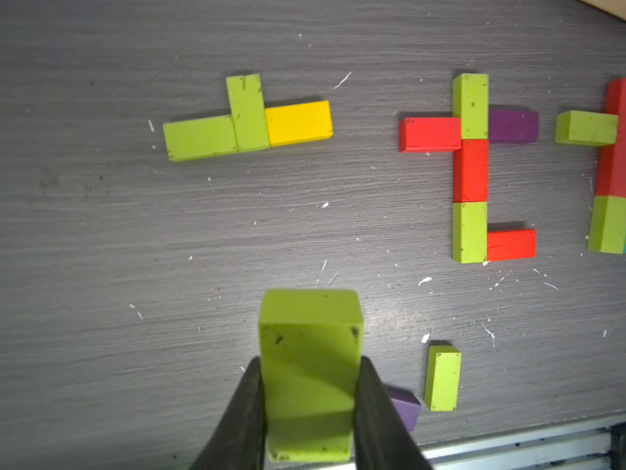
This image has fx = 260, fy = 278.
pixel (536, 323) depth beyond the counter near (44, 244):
3.5 inches
